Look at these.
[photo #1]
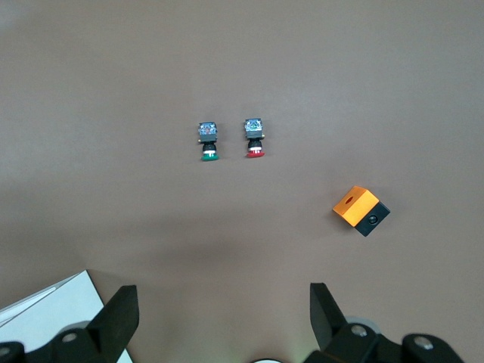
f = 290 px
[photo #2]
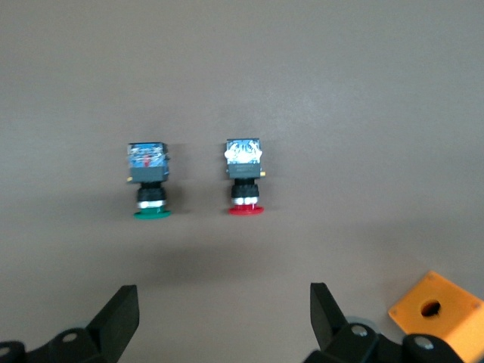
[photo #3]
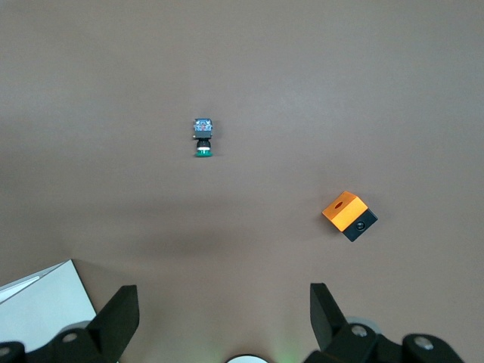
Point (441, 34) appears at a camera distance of 0.603m.
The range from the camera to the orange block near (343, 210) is 0.581m.
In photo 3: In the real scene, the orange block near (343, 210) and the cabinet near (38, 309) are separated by 0.606m, point to point.
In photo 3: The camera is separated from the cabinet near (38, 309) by 0.534m.
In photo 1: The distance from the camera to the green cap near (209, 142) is 0.626m.
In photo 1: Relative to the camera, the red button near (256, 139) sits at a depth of 0.617m.
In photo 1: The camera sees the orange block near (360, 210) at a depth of 0.570m.
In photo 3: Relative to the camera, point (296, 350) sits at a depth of 0.701m.
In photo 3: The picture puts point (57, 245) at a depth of 0.673m.
